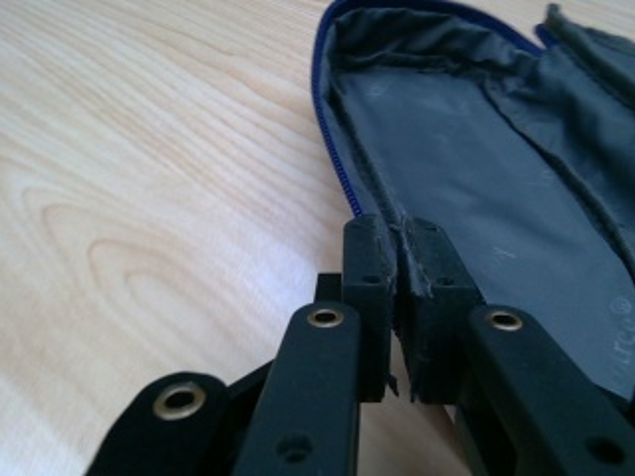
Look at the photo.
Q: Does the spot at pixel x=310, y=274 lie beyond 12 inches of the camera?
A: no
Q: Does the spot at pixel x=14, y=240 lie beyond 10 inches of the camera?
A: no
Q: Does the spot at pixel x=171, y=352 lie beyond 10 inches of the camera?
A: no
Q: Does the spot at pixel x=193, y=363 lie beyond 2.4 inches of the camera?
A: yes
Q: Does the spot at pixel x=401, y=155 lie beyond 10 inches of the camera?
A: no
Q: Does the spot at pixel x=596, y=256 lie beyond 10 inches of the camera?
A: no
